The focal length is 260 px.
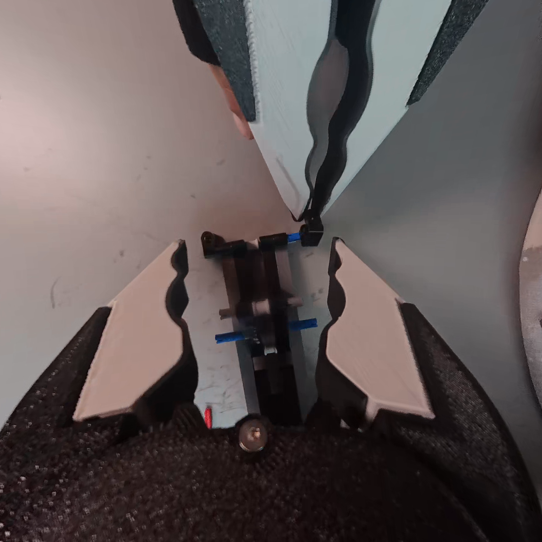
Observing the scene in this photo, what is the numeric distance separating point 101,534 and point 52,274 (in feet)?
0.562

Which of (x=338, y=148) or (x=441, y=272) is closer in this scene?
(x=338, y=148)

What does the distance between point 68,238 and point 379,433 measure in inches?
7.49

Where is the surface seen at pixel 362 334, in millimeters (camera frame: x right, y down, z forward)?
(28, 19, 80)

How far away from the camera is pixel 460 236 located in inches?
6.61

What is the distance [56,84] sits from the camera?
14.7cm

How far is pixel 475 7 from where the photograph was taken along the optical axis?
80 mm

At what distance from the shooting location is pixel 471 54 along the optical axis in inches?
6.01

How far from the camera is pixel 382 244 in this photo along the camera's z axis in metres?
0.167

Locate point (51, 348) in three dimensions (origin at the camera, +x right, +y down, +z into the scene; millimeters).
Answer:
(-145, 51, 169)

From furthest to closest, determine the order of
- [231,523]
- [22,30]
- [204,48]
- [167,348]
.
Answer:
[22,30] → [204,48] → [167,348] → [231,523]

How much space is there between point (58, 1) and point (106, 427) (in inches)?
8.65

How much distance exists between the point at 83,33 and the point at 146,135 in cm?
6.3

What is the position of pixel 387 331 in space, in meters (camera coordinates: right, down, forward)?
(0.036, 0.019, 0.082)

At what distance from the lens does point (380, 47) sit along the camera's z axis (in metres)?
0.083

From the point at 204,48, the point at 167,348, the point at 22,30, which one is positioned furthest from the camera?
the point at 22,30

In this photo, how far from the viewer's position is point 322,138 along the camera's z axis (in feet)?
0.517

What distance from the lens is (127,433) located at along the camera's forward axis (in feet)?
0.185

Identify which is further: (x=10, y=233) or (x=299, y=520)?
(x=10, y=233)

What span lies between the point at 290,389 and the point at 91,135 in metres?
0.194

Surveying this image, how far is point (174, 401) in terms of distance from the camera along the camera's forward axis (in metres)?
0.068

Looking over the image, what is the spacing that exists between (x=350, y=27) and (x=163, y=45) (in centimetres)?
11.7

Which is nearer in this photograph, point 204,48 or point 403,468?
point 403,468
